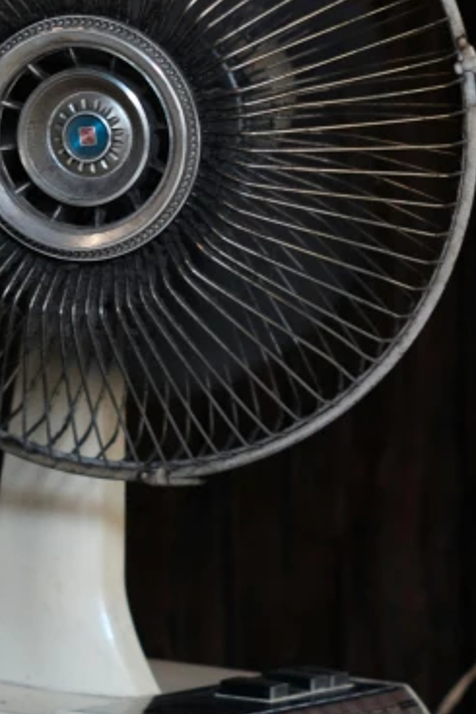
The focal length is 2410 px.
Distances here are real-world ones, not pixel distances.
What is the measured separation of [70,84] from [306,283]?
0.85 ft

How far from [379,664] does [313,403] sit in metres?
0.30

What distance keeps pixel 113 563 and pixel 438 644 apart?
0.70m

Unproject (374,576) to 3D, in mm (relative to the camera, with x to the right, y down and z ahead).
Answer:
(136, 220, 2426)

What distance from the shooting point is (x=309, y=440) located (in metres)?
2.36

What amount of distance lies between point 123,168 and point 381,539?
821 mm

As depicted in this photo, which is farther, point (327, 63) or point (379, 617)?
point (379, 617)

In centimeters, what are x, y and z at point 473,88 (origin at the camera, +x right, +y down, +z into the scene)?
(16, -19, 169)

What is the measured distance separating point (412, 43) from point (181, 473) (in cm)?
80

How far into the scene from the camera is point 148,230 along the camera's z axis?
1703mm

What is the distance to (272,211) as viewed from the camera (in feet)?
5.83

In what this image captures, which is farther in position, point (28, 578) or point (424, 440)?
point (424, 440)

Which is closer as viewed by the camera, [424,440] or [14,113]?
[14,113]

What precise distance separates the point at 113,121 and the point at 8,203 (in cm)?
10

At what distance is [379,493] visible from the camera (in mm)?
2425

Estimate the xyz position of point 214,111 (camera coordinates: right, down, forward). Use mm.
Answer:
(-16, -173, 1699)

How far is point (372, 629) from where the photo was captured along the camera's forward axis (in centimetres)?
243

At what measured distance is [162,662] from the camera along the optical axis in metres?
2.00

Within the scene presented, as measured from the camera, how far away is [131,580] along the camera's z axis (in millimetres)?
2213

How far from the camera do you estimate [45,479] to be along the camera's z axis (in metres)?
1.86

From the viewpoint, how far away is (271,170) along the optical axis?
1.71 metres
